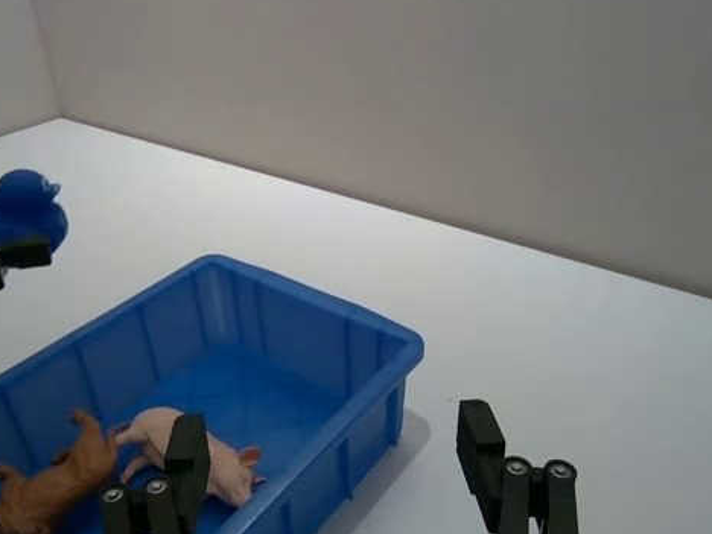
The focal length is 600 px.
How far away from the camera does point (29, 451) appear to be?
332 millimetres

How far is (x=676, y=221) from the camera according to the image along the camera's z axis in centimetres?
49.6

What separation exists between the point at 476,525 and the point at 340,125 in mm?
429

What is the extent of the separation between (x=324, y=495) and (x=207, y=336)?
0.172 meters

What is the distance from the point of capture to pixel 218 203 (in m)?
0.651

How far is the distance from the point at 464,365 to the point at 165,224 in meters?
0.352

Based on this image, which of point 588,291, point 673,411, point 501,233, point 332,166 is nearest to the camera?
point 673,411

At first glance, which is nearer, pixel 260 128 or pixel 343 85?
pixel 343 85

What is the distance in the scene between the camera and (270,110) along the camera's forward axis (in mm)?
676

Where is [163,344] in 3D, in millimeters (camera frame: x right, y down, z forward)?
(-132, 53, 401)

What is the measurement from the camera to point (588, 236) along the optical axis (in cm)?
54.4

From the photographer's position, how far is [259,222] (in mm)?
615

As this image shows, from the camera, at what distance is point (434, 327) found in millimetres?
473

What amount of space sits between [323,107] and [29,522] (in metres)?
0.479

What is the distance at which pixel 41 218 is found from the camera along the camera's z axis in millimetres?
331

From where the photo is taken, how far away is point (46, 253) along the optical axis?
1.077ft

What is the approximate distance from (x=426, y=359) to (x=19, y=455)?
10.66 inches

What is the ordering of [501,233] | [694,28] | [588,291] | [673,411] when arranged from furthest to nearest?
[501,233] > [588,291] > [694,28] > [673,411]

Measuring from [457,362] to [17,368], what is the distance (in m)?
0.287

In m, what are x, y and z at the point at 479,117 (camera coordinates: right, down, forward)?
(0.111, -0.135, 0.549)

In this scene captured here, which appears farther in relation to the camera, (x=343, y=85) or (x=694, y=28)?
(x=343, y=85)

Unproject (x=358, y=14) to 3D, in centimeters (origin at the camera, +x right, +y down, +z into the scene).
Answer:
(0.2, -23.8, 56.4)

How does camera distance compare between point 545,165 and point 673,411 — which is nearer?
point 673,411
